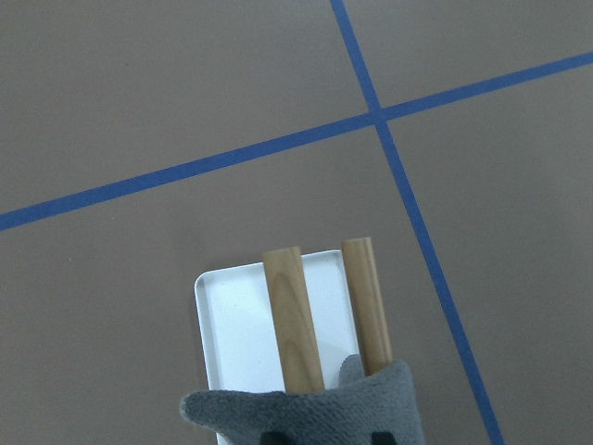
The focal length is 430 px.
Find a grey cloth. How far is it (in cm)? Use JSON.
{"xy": [345, 414], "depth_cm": 15.2}
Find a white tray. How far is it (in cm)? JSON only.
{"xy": [242, 359], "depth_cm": 28.2}
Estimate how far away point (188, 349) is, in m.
0.277
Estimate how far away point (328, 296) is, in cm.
29.9
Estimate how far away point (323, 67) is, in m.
0.324
